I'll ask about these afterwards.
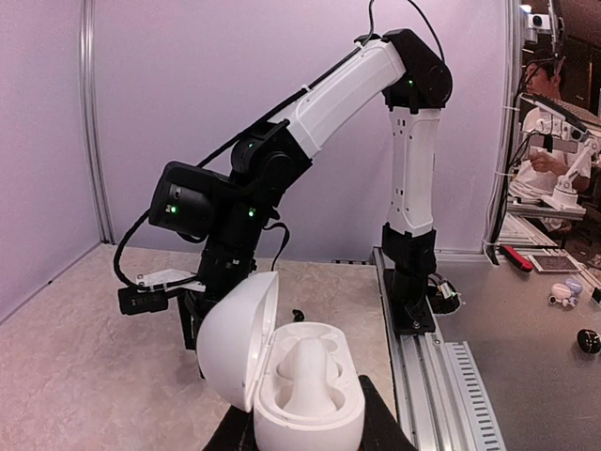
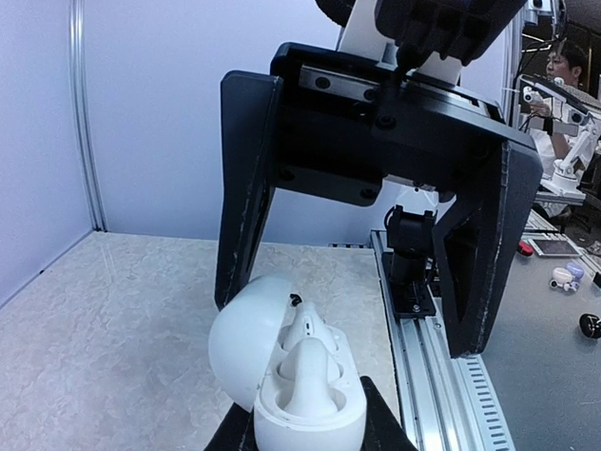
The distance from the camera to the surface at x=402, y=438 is 6.0 centimeters.
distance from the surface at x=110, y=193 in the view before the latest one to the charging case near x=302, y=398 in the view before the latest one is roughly 91.9 centimeters
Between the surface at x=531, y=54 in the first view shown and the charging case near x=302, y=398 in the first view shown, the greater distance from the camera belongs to the surface at x=531, y=54 in the first view shown.
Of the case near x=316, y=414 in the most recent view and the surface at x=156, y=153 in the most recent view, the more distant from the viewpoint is the surface at x=156, y=153 in the most recent view.
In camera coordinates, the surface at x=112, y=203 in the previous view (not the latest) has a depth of 81.7 centimeters.
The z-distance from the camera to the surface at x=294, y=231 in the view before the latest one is 79.1 centimeters.
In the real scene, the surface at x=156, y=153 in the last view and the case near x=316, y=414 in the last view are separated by 80.5 centimeters, point to point.
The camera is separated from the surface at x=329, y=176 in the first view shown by 73.7 centimeters.
